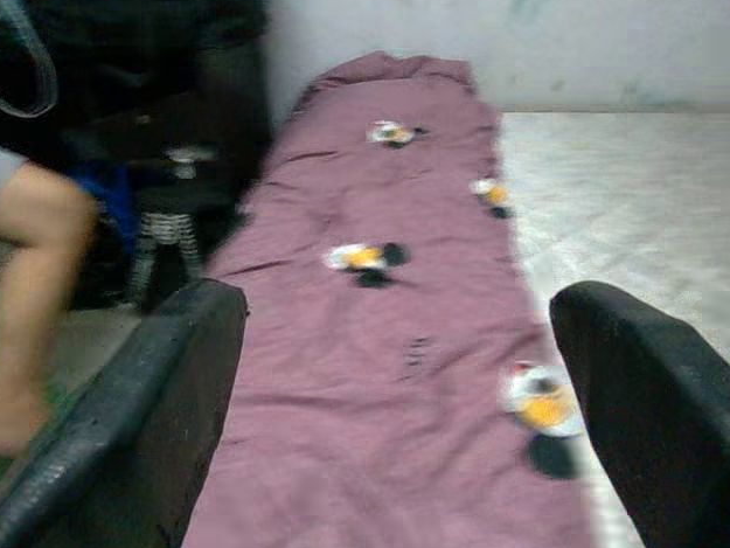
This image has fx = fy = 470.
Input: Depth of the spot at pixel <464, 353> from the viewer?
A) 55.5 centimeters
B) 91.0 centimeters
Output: A) 55.5 centimeters
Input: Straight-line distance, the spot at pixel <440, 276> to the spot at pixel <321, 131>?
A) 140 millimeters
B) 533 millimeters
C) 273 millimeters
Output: B) 533 millimeters
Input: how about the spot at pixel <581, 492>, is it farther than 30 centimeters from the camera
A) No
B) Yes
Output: B) Yes
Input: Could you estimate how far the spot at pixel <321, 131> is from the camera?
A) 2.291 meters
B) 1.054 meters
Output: B) 1.054 meters
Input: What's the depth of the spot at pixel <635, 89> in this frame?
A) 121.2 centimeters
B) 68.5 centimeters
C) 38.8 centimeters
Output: A) 121.2 centimeters
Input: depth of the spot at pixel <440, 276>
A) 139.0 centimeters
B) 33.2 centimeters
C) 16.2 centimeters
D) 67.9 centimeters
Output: D) 67.9 centimeters
